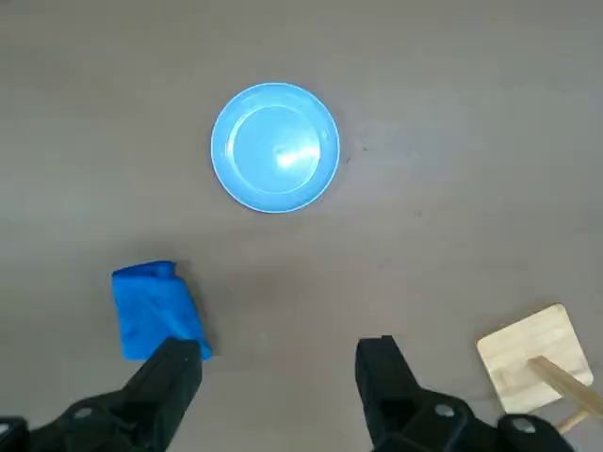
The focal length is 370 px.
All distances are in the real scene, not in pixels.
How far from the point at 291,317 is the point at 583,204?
522 millimetres

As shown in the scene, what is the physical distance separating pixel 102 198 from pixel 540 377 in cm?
77.5

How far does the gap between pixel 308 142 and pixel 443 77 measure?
23.7 cm

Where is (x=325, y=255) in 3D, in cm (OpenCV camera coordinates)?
(3.5, 4.3, 60.5)

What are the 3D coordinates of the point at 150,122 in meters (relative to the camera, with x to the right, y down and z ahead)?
(-0.245, -0.171, 0.577)

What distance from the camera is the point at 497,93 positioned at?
0.577 meters

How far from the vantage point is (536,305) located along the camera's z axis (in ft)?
2.032

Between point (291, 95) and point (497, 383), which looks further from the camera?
point (497, 383)

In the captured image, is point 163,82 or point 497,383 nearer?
point 163,82

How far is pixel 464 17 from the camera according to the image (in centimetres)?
56.2

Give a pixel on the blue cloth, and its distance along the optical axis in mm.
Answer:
(154, 310), 578 mm

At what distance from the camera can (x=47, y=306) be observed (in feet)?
2.006

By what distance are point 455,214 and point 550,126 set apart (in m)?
0.206

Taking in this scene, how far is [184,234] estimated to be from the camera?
0.598 metres

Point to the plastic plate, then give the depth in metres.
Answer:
[275, 147], 0.577 metres

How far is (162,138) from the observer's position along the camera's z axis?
0.580m

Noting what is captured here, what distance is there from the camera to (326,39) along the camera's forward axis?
565 millimetres

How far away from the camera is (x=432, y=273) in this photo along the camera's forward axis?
0.611 metres
